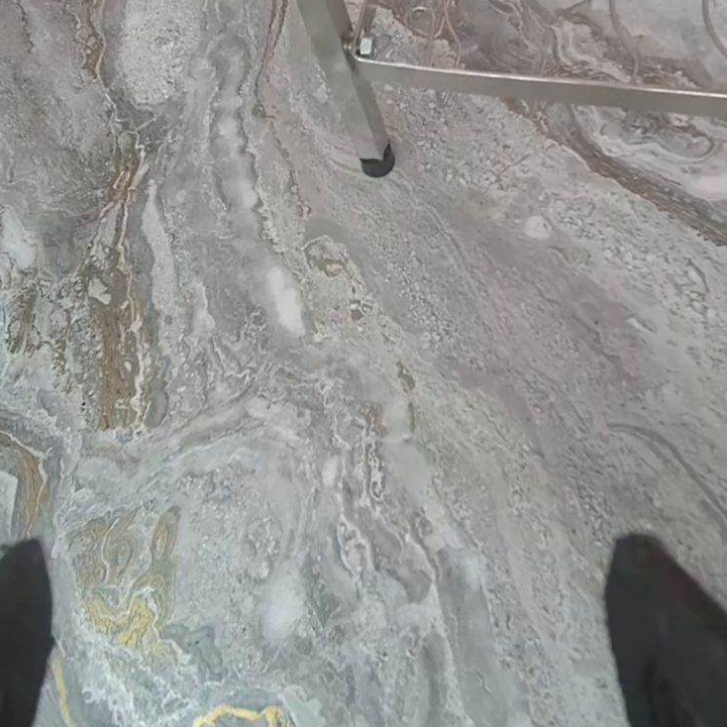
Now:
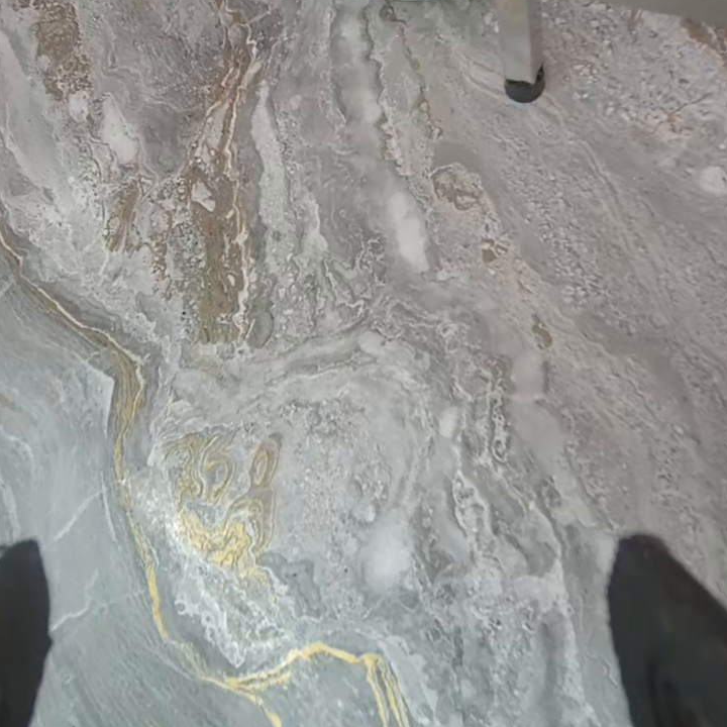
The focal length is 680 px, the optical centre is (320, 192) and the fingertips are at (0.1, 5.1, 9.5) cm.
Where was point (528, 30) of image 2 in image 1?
[366, 117]
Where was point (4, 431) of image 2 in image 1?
out of view
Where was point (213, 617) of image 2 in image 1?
[120, 699]
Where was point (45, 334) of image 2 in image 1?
out of view
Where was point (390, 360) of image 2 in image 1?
[276, 421]
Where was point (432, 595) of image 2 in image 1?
[324, 638]
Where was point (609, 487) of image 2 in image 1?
[472, 509]
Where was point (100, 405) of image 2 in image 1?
[4, 505]
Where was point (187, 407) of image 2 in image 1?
[89, 494]
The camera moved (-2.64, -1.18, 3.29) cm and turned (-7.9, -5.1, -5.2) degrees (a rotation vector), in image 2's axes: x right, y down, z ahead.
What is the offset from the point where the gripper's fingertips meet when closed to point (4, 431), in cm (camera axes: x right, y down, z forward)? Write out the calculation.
Match in image 1: out of view, so can't triangulate
Depth ≈ 30.2 cm
Right of the camera ≈ -14.1 cm
Down from the camera ≈ 9.9 cm
Offset = (right, down, depth) - fingertips = (-14.1, 9.9, 30.2) - (0.1, 5.1, 9.5) = (-14.2, 4.8, 20.7) cm
Is that point where the fingertips would close? no
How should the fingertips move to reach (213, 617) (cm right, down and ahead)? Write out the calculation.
Match in image 1: (120, 699)
Lens distortion: small
With the camera's turn undone = (120, 699) rotated by (7.9, 5.1, 5.2) degrees = (162, 542)
Parallax in y = 542 - 617 = -75 px
Pixels from centre = 542 - 192 = 350 px
Depth = (focal length × move down - pixels from centre × move ahead) / parallax = (680 × (-1.18) - 350 × 3.29) / (-75) = (-802.4 - 1151.5) / (-75) = -1953.9 / (-75) = 26.1 cm
Right of the camera ≈ -4.1 cm
Down from the camera ≈ 15.3 cm
Offset = (right, down, depth) - fingertips = (-4.1, 15.3, 26.1) - (0.1, 5.1, 9.5) = (-4.2, 10.2, 16.6) cm
Is that point where the fingertips would close? no
